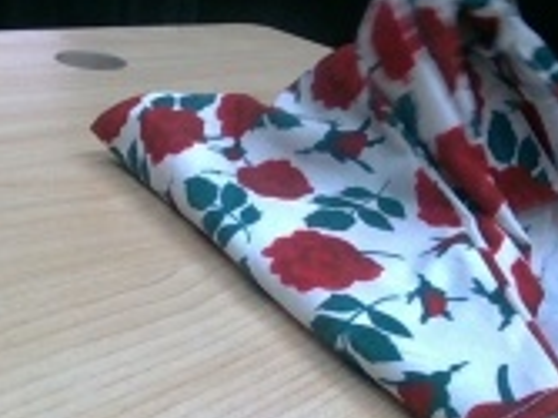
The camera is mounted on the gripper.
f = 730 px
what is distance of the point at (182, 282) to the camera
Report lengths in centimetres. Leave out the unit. 25.4
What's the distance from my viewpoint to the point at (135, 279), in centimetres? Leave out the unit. 24.9
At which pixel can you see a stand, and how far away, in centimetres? no stand in view
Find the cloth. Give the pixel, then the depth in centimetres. (345, 202), 28.7 centimeters
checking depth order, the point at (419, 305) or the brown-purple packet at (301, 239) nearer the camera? not in view
